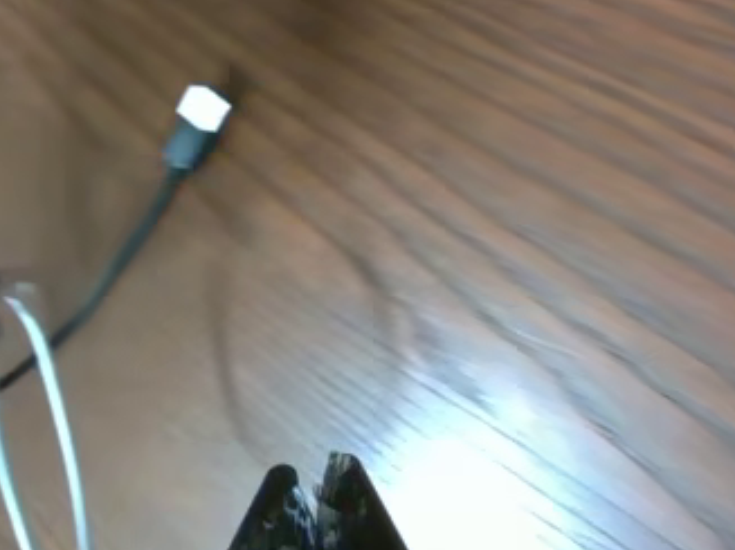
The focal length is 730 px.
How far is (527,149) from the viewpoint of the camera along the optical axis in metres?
0.199

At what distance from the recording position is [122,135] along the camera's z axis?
0.274 metres

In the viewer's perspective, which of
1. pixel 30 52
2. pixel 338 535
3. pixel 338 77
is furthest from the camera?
pixel 30 52

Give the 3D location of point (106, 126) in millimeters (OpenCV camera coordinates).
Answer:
(-103, -58, 278)

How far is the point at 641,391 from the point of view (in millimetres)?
189

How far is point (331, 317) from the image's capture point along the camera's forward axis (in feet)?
0.760

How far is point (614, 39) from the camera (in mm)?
187

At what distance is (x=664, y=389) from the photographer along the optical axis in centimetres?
18.6

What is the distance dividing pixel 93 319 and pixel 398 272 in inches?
5.49

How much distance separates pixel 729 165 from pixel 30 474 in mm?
295

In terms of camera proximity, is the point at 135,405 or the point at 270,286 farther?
the point at 135,405

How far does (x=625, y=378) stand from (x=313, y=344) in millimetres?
94

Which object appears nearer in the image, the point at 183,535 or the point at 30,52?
the point at 183,535

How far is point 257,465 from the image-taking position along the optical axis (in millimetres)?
250

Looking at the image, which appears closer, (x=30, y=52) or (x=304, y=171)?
(x=304, y=171)

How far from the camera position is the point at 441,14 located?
20.9 centimetres

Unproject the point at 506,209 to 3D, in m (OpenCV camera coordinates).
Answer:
(0.037, -0.018, 0.203)

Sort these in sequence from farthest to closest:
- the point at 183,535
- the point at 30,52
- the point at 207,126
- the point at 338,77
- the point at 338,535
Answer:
the point at 30,52 > the point at 183,535 > the point at 207,126 > the point at 338,77 > the point at 338,535

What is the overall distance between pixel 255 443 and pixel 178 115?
0.120 m

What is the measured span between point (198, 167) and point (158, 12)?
6.2 cm

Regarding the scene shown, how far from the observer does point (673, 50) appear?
0.593ft

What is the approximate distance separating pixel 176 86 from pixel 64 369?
130 mm

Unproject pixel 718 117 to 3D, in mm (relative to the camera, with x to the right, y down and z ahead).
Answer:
(81, -37, 177)
